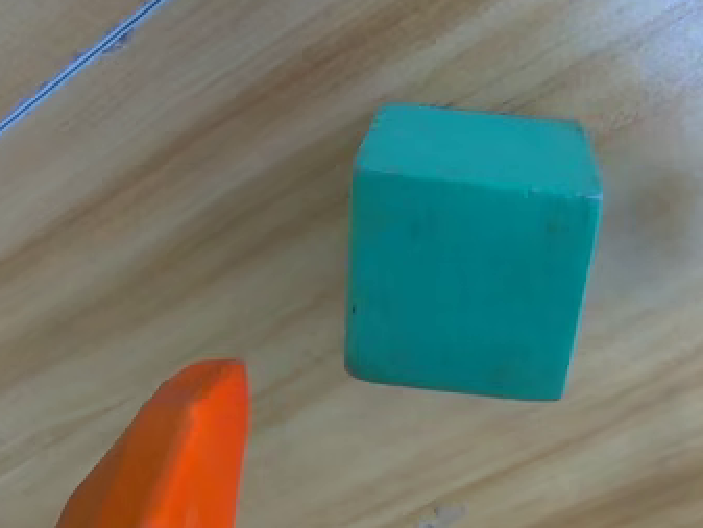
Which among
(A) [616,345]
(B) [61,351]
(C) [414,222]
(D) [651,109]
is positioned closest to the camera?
(C) [414,222]

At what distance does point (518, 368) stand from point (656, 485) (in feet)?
0.271

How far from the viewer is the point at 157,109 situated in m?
0.176

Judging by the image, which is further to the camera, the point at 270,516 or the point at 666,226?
the point at 270,516

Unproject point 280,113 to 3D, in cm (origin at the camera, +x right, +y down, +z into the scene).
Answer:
(-1.4, -3.0, 17.2)

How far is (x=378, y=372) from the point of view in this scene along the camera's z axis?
0.480ft

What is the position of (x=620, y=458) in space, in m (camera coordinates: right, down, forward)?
(0.067, 0.048, 0.195)

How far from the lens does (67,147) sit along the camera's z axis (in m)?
0.183

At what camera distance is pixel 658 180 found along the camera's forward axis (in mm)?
164

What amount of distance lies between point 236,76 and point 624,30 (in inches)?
2.99

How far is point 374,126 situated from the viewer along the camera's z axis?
0.150 m

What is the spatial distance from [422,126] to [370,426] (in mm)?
83

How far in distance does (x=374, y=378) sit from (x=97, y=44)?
0.087m

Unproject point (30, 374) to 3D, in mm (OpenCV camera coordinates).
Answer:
(-80, 28, 212)

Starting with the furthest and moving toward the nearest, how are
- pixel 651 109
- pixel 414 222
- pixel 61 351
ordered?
1. pixel 61 351
2. pixel 651 109
3. pixel 414 222

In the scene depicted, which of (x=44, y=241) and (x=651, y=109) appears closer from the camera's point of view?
(x=651, y=109)

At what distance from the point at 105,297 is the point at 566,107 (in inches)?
4.45

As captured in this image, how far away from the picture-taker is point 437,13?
6.24 inches

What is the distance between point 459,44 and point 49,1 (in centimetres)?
8.0

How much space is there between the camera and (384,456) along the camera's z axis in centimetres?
20.6

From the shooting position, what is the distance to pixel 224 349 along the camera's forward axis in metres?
0.199

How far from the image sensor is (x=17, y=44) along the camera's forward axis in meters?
0.175
